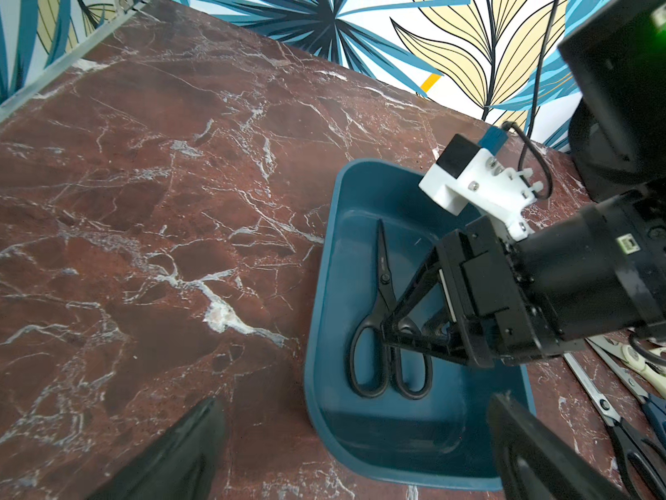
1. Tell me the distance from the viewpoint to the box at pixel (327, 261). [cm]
Approximately 20.4 cm.
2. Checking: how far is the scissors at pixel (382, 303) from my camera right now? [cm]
Somewhere near 26.7 cm.
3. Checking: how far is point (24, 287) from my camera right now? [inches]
I'd say 8.3 in.
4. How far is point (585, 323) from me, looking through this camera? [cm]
Roughly 12.1 cm from the viewpoint.
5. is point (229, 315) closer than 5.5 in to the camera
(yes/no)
No
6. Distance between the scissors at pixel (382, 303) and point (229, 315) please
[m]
Approximately 0.135 m.
